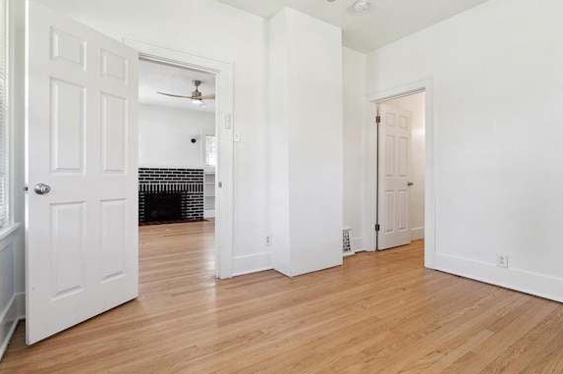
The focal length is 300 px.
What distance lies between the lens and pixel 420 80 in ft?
10.9

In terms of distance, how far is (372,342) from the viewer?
1.77 m

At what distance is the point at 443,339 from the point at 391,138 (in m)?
2.82

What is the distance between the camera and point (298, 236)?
298cm

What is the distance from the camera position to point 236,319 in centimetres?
204

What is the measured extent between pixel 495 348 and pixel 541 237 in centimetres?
130

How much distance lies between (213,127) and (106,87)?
5313mm

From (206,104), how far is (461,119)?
4.85m

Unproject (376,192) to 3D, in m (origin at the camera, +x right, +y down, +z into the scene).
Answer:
(1.25, 0.07, 3.98)

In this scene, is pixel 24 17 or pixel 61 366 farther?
pixel 24 17

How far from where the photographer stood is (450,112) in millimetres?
3075

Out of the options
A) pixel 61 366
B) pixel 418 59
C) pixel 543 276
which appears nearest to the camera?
pixel 61 366

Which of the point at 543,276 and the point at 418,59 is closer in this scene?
the point at 543,276

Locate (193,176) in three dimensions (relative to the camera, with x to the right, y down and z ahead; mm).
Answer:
(-2120, -263, 7120)

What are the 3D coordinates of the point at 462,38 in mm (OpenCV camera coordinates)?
(1794, -1476, 2972)

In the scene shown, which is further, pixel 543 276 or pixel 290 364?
pixel 543 276

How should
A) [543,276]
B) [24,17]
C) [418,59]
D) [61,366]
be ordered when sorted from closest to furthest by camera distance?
[61,366] → [24,17] → [543,276] → [418,59]

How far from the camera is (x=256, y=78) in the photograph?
9.96 ft

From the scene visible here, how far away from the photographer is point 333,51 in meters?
3.22

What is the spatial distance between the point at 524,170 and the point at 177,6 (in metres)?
3.30

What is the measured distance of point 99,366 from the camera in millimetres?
1516

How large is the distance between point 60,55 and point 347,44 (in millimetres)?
3036

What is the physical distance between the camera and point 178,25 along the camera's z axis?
8.45 ft
